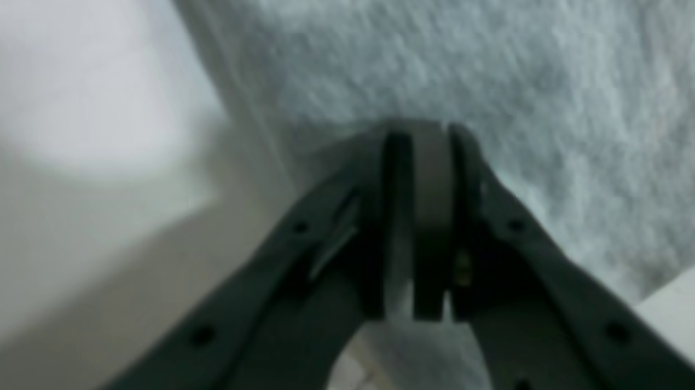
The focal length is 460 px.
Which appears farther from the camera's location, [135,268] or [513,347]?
[135,268]

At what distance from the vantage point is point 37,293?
0.451 feet

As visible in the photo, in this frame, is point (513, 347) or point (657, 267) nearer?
point (513, 347)

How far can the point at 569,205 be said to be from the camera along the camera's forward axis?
0.431ft

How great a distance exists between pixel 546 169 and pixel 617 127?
2.9 centimetres

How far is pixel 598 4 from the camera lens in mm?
128

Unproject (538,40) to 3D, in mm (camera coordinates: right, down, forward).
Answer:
(54, -44, 124)

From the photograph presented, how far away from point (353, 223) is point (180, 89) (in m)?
0.075

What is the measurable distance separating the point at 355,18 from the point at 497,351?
8.5 centimetres

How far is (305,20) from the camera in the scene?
0.381 feet

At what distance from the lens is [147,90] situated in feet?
0.444

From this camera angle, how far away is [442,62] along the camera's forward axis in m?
0.121

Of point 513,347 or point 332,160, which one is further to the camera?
point 332,160

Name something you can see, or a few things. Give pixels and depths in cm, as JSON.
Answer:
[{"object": "shirt", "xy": [544, 40], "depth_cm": 12.5}]

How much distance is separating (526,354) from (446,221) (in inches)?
1.12

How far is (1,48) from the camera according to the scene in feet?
0.430

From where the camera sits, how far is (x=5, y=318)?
0.138m

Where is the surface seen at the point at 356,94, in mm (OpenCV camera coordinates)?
(3, -26, 119)
